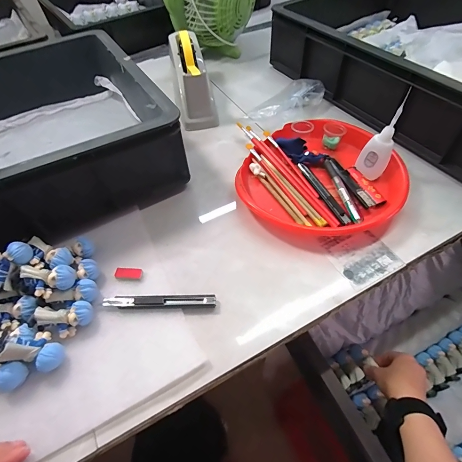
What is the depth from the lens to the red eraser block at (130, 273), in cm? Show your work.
Edges: (114, 273), (142, 274)
True size across the line of sight: about 3.7 cm
Size in pixels = sqrt((142 - 114)^2 + (274 - 273)^2) = 28 px
Focal length: about 290 px
Distance from the camera = focal length * true size / size in pixels = 290 * 3.7 / 28 = 38.3 cm
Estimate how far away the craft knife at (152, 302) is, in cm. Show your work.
Edges: (102, 302), (216, 300)
True size across the line of sight: about 13.8 cm
Size in pixels = sqrt((216 - 102)^2 + (302 - 300)^2) = 114 px
Distance from the camera = focal length * true size / size in pixels = 290 * 13.8 / 114 = 35.1 cm
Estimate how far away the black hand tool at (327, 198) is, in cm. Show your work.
Edges: (298, 163), (348, 224)
True size across the line of sight: about 12.1 cm
Size in pixels = sqrt((348 - 298)^2 + (224 - 163)^2) = 79 px
Distance from the camera = focal length * true size / size in pixels = 290 * 12.1 / 79 = 44.4 cm
